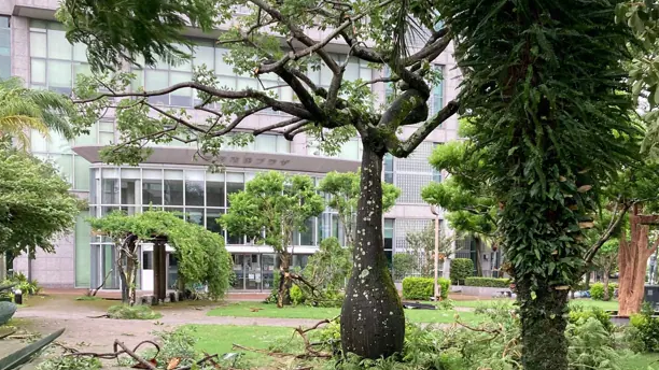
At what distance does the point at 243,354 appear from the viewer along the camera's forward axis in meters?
10.9

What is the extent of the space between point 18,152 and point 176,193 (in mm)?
12246

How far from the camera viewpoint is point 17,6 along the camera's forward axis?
1213 inches

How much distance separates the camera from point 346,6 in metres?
10.7

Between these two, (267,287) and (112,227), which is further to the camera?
(267,287)

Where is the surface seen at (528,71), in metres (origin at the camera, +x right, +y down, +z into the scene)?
(1.51, -0.86, 4.79)

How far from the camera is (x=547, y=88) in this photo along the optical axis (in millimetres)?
4691

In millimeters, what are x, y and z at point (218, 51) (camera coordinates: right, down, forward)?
(-5644, -6806, 32614)

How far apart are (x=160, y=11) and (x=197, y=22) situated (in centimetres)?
29

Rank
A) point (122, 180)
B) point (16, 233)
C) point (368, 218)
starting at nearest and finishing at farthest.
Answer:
point (368, 218) < point (16, 233) < point (122, 180)

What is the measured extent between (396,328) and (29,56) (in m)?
28.1

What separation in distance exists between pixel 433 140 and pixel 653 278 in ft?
49.8

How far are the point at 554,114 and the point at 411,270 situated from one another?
32868 mm

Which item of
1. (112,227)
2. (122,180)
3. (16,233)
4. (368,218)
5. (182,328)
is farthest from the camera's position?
(122,180)

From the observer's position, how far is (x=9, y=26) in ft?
105

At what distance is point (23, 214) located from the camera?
15156 mm

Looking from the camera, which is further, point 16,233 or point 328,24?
point 16,233

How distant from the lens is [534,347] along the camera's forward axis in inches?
196

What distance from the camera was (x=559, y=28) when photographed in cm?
469

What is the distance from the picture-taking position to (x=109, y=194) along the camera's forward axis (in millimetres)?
30412

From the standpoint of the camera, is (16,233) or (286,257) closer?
(16,233)

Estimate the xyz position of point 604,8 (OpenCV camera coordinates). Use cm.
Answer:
(207, -133, 470)

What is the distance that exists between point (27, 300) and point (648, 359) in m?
22.4
